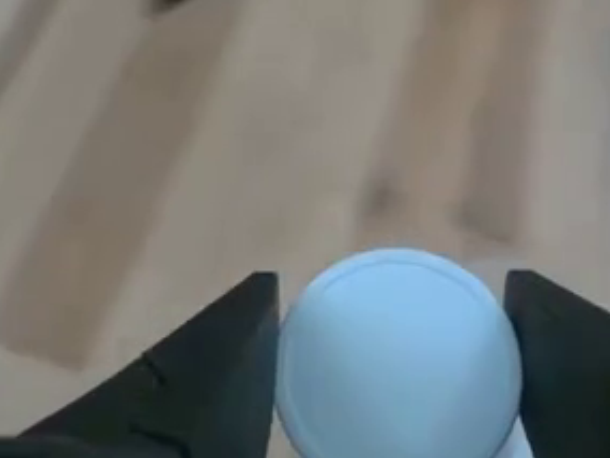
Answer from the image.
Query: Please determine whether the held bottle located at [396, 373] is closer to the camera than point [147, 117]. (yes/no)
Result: Yes
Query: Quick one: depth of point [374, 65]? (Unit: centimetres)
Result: 35.8 centimeters or so.
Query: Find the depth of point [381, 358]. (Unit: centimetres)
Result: Around 9.8 centimeters.
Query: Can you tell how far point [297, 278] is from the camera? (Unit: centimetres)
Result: 31.0 centimeters.
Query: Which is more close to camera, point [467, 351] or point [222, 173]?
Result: Point [467, 351] is closer.
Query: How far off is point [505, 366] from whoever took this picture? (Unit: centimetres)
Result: That's 9.6 centimeters.
